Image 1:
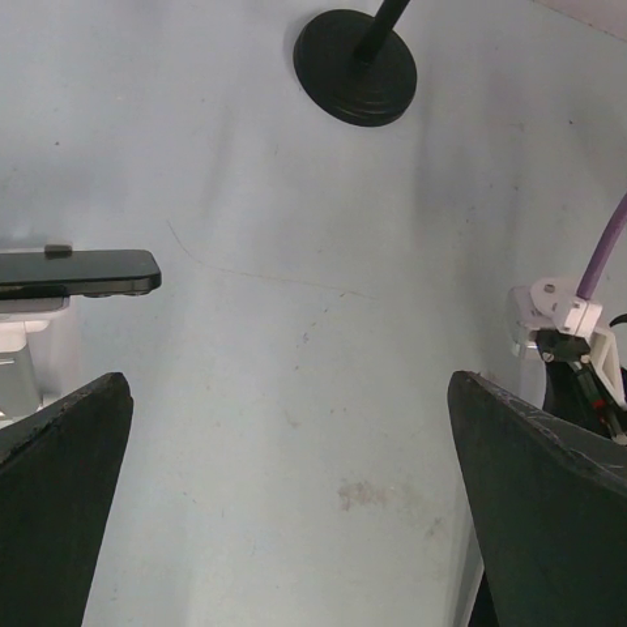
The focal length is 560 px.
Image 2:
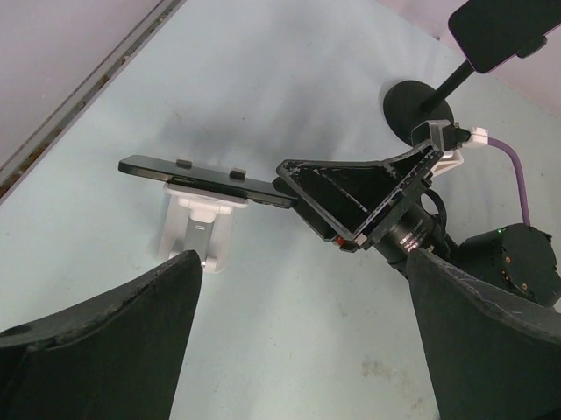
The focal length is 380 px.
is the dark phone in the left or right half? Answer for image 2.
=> right
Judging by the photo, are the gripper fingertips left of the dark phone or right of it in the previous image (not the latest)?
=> right
